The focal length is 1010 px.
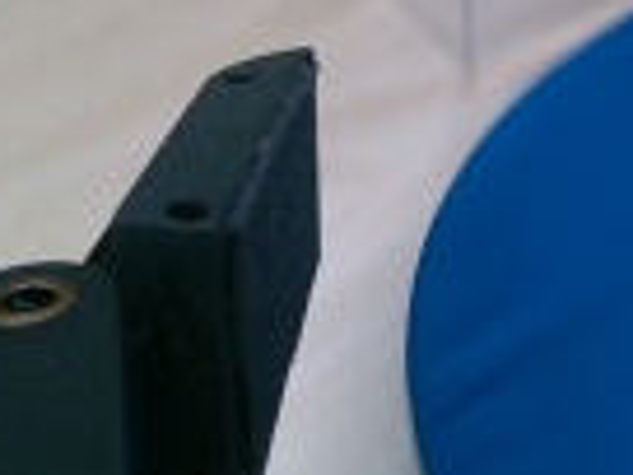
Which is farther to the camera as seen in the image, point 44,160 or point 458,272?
point 44,160

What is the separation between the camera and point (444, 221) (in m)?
0.176

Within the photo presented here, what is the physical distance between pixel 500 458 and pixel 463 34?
105mm

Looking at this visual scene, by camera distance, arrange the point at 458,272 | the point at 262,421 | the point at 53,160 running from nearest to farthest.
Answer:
the point at 262,421, the point at 458,272, the point at 53,160

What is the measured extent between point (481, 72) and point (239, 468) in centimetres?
17.6

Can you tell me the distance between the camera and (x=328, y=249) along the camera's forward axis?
0.224 meters

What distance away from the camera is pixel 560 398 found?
17.8 centimetres

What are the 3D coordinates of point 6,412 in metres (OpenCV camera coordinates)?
(-0.018, 0.010, 0.066)

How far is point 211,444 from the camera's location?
0.085 metres

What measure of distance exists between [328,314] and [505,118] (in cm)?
6.0

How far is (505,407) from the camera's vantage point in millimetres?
177

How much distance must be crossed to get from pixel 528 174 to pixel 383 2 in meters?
0.100

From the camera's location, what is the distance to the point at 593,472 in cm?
17.5

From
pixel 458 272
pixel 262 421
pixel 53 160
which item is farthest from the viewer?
pixel 53 160

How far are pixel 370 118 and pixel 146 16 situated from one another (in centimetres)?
7.2

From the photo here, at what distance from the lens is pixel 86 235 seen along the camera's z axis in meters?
0.236

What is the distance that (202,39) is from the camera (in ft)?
0.871

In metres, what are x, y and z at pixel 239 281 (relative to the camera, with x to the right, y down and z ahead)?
(-0.005, 0.003, 0.080)

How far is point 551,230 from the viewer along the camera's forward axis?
0.594ft

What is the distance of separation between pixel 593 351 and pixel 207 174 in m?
0.115

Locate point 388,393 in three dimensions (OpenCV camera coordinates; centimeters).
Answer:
(1.5, 3.0, 20.3)

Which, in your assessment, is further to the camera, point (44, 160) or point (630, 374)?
point (44, 160)
